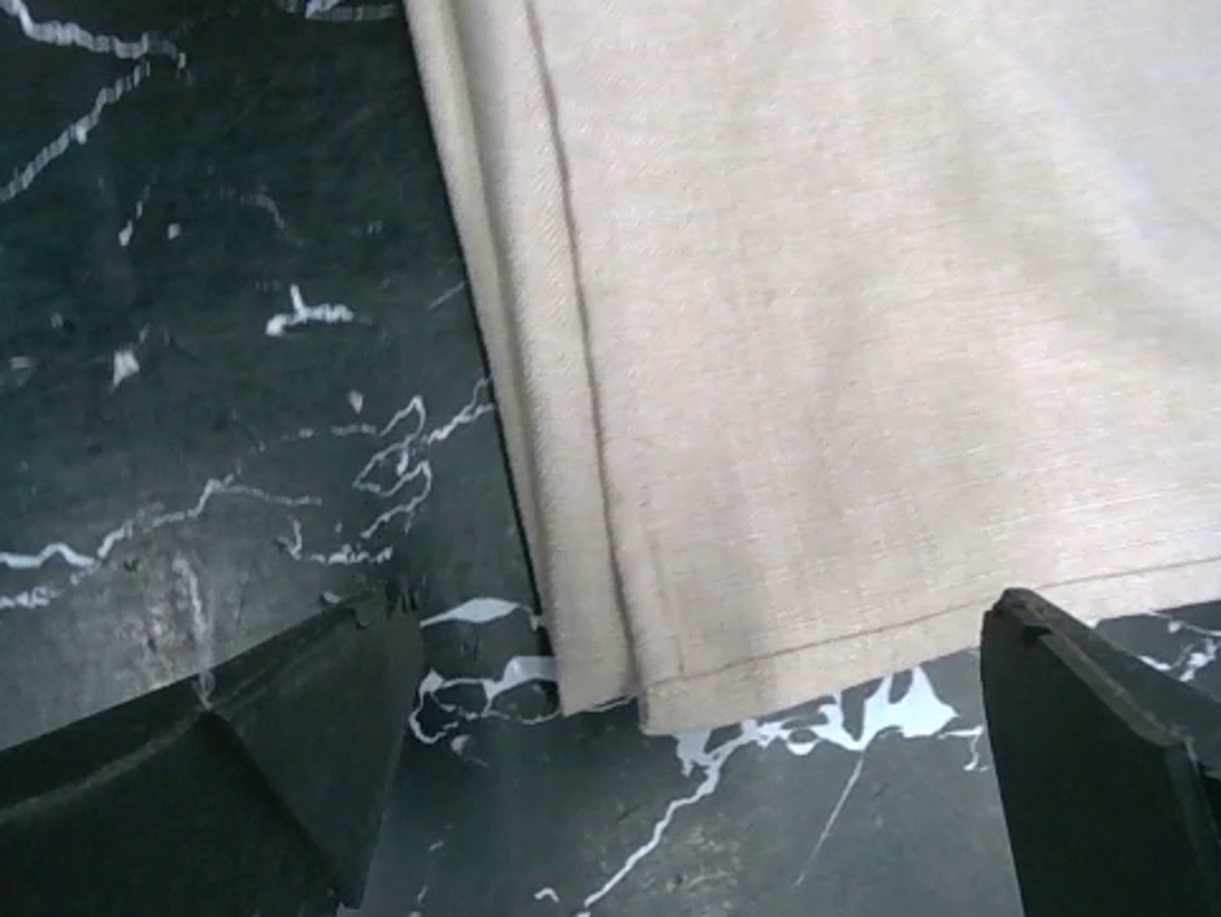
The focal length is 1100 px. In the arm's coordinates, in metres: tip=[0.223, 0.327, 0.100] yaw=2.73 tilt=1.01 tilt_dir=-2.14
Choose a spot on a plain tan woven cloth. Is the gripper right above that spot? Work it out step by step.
Plain tan woven cloth: at (981, 290)
Spot straight below the gripper: (615, 610)
Error right in the picture: about 0.083 m
Error up in the picture: about 0.072 m
Picture right, in the arm's axes = (cos(yaw), sin(yaw)) = (cos(2.73), sin(2.73)) = (-0.916, 0.400)
Picture up, in the arm's axes = (-sin(yaw), cos(yaw)) = (-0.400, -0.916)
Move = error right * picture right + error up * picture up = 0.083 * (-0.916, 0.400) + 0.072 * (-0.400, -0.916) = (-0.105, -0.033) m
New position = tip + move = (0.223, 0.327) + (-0.105, -0.033) = (0.118, 0.294) m
Length of the move = sqrt((-0.105)^2 + (-0.033)^2) = 0.110 m
Lined up (within 0.02 m)? 0.110 >= 0.02, so no
